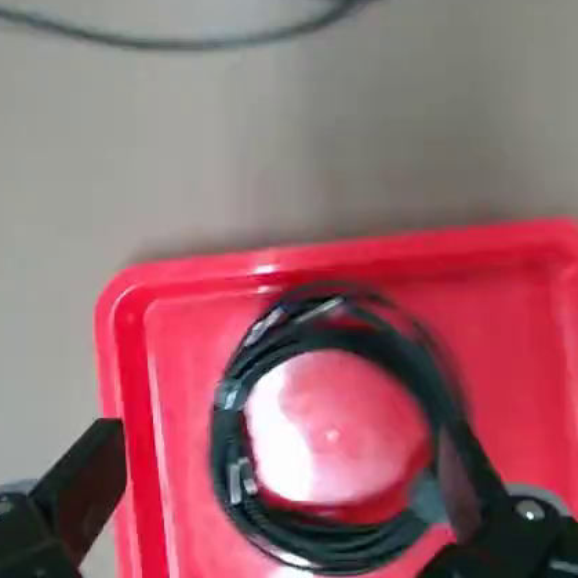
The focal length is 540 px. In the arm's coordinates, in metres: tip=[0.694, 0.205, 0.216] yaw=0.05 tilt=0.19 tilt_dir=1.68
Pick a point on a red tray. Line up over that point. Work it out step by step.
Red tray: pixel (513, 295)
Where the gripper would land: (310, 350)
Gap right in the image ≈ 0.138 m
Gap up in the image ≈ 0.034 m
Image right, in the arm's axes = (cos(yaw), sin(yaw)) = (cos(0.05), sin(0.05)) = (0.999, 0.050)
Image up, in the arm's axes = (-sin(yaw), cos(yaw)) = (-0.050, 0.999)
Move = gap right · image right + gap up · image up = 0.138 · (0.999, 0.050) + 0.034 · (-0.050, 0.999) = (0.136, 0.041) m
Target = tip + move = (0.694, 0.205) + (0.136, 0.041) = (0.830, 0.246) m
Length of the move = √(0.136² + 0.041²) = 0.142 m
Lined up already (within 0.02 m)? 0.142 ≥ 0.02, so no
